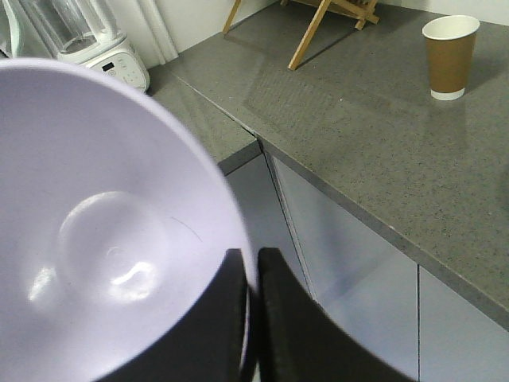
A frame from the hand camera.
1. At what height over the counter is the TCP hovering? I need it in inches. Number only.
14.6
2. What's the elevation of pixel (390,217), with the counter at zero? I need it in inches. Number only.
0.0
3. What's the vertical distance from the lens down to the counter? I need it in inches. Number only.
18.4
